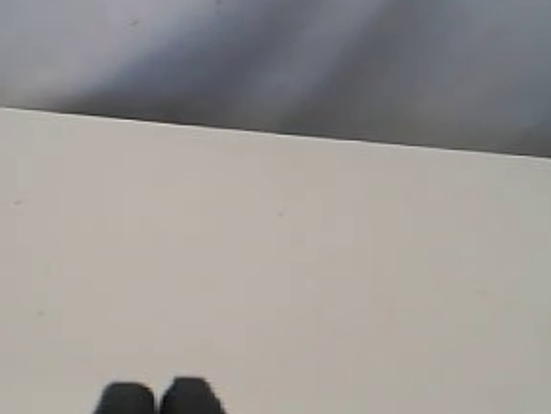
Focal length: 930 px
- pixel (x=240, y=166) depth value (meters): 0.646
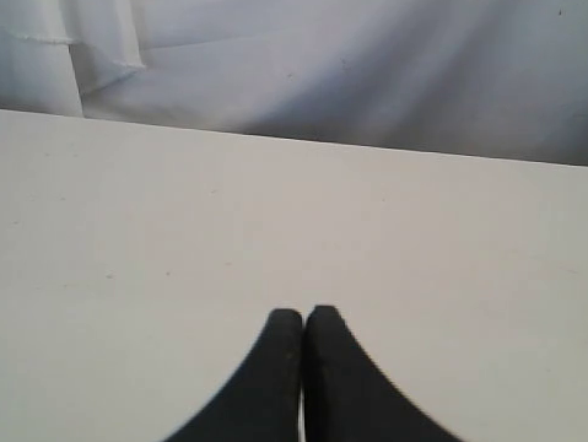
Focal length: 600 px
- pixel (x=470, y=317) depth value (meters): 0.439
